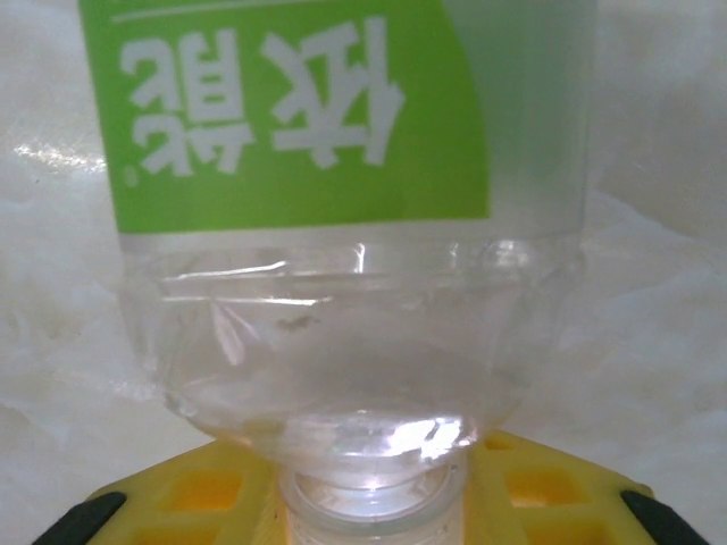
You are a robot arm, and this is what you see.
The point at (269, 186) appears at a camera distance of 8.3 cm.
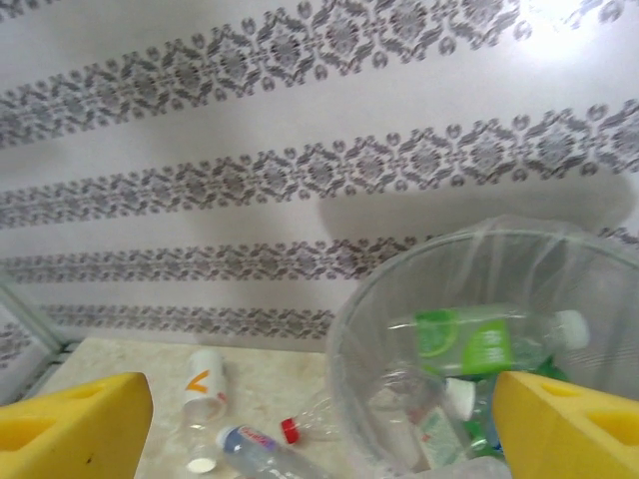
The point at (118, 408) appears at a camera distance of 8.0 cm.
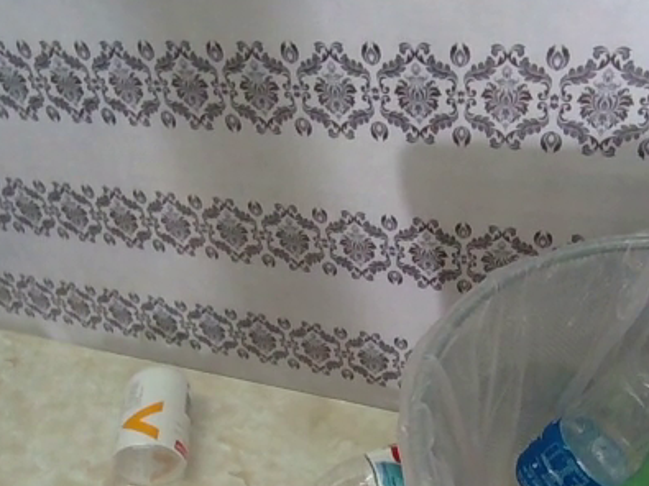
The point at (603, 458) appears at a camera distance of 40.4 cm.
